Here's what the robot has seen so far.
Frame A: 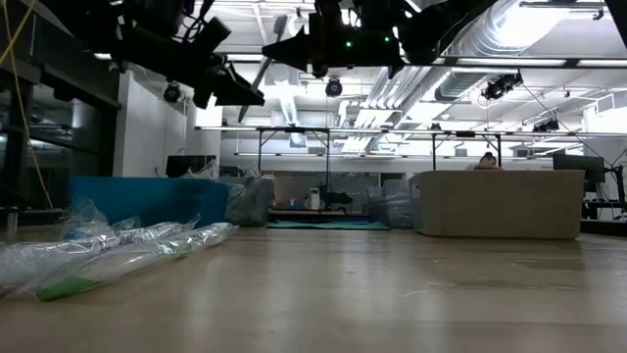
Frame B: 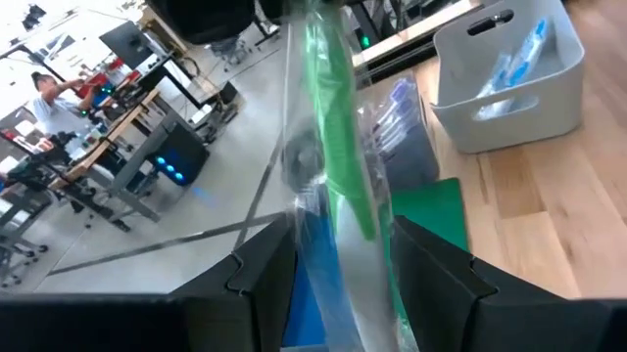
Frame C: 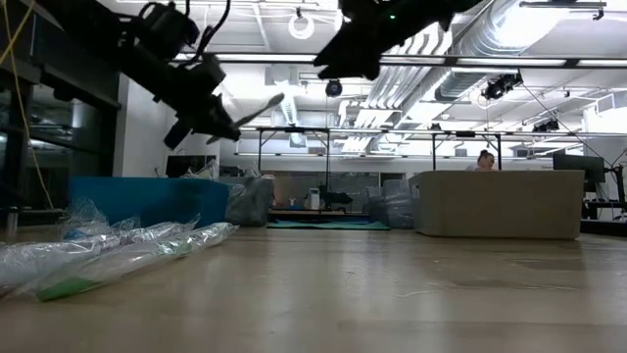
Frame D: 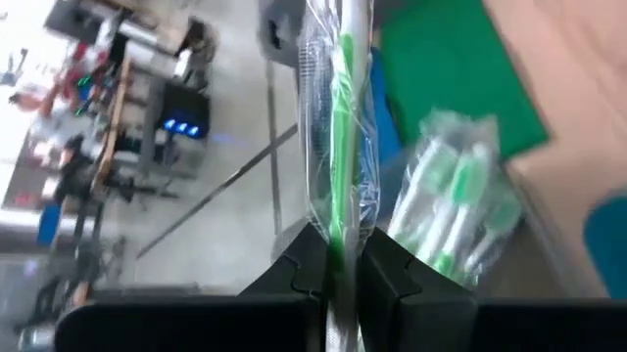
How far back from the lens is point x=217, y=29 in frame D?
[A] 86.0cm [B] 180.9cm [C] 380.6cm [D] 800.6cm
C
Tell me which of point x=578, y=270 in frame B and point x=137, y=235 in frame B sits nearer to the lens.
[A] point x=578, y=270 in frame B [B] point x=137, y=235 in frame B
A
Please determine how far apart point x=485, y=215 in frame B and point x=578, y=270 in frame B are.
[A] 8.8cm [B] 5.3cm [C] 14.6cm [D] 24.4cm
A
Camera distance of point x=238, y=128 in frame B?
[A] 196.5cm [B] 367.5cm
B
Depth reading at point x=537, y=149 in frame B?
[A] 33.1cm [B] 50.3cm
A
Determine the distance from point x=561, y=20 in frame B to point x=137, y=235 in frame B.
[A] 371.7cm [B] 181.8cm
A
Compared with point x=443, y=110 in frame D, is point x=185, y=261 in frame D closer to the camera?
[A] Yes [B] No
B
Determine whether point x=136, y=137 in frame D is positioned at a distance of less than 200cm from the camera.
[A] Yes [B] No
B
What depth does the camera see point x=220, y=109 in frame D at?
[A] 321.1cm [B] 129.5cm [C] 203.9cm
A
